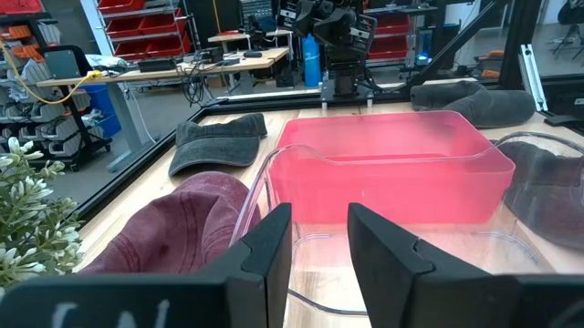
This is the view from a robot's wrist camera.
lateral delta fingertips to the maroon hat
That's 13.4 cm left.
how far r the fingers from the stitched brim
Estimated at 40.7 cm.
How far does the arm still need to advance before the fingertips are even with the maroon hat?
Close to 16.2 cm.
